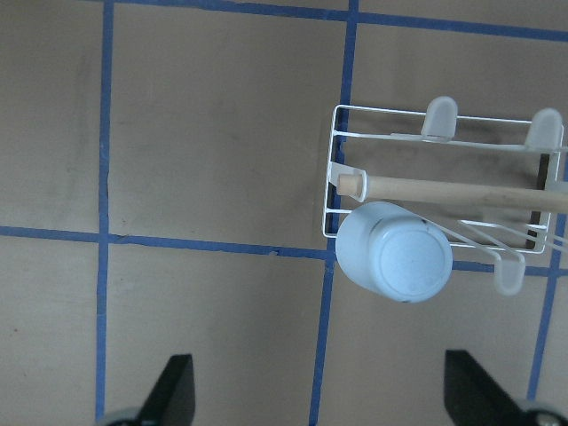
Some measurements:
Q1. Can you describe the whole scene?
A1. The view looks down on a brownish-grey surface divided into large squares by blue lines. On the right is a white wire rack with a wooden rod across it and a pale, rounded, cup-like object at its near side. Two dark, blurry gripper fingers show at the bottom edge.

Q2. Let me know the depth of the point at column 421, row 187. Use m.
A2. 0.250 m

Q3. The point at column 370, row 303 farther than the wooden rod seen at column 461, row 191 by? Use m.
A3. 0.193 m

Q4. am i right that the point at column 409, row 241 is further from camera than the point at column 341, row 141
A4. No

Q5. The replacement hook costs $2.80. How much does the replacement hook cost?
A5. $2.80

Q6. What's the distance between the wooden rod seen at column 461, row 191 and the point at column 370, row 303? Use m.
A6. 0.223 m

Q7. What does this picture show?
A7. A white wire rack holding a wooden rod and a pale rounded object sits on a brownish-grey surface marked with blue lines.

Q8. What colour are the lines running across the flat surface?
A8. Dark blue

